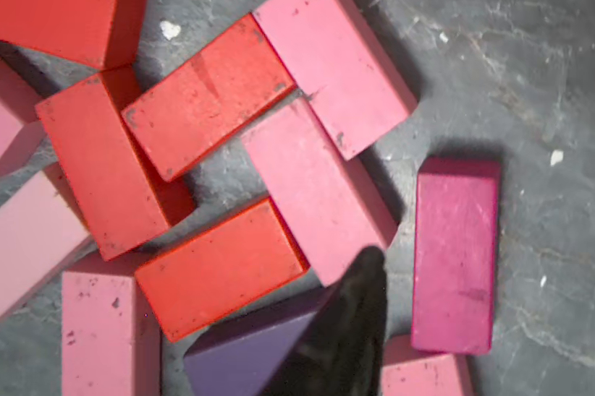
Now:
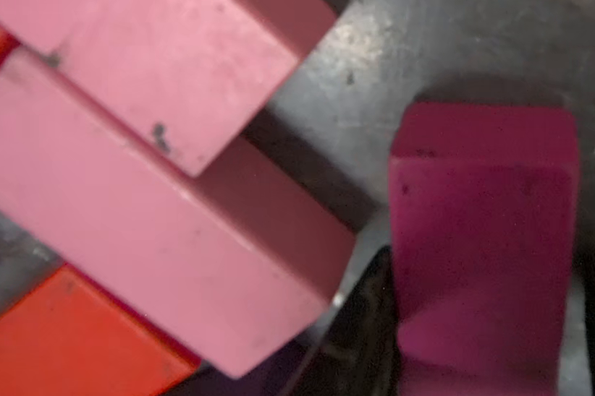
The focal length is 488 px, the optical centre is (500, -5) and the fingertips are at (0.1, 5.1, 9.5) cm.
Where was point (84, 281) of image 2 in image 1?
[273, 209]
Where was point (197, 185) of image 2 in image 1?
[345, 166]
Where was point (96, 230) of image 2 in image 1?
[291, 181]
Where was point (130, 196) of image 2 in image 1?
[315, 166]
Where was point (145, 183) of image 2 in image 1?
[321, 162]
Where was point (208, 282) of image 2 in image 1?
[332, 219]
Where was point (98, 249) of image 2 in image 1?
[288, 192]
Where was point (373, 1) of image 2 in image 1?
[434, 99]
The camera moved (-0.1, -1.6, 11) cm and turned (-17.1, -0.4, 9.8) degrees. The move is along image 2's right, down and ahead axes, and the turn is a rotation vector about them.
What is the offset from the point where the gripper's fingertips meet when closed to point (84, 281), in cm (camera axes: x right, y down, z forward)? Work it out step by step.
Same point in image 1: (273, 209)
Lens distortion: small
With the camera's turn undone = (273, 209) rotated by (17.1, 0.4, -9.8) degrees = (321, 83)
Disparity in x = 321 - 84 = 237 px
Pixels from centre = 321 - 500 = -179 px
Depth = (focal length * move right - pixels from centre * move ahead) / disparity = (488 * (-0.1) - (-179) * 11) / 237 = (-48.8 - (-1969)) / 237 = 1920.2 / 237 = 8.1 cm
Right of the camera ~ -6.9 cm
Down from the camera ~ 4.5 cm
From the fingertips = (right, down, depth) - fingertips = (-6.9, 4.5, 8.1) - (0.1, 5.1, 9.5) = (-7.0, -0.6, -1.4) cm
If I closed now, would that point be between the fingertips? no
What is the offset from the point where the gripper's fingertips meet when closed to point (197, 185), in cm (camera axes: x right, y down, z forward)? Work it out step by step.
Same point in image 1: (345, 166)
Lens distortion: small
With the camera's turn undone = (345, 166) rotated by (17.1, 0.4, -9.8) degrees = (376, 36)
Disparity in x = 376 - 197 = 179 px
Pixels from centre = 376 - 500 = -124 px
Depth = (focal length * move right - pixels from centre * move ahead) / disparity = (488 * (-0.1) - (-124) * 11) / 179 = (-48.8 - (-1364)) / 179 = 1315.2 / 179 = 7.3 cm
Right of the camera ~ -4.5 cm
Down from the camera ~ 2.7 cm
From the fingertips = (right, down, depth) - fingertips = (-4.5, 2.7, 7.3) - (0.1, 5.1, 9.5) = (-4.6, -2.4, -2.2) cm
If I closed now, would that point be between the fingertips? no
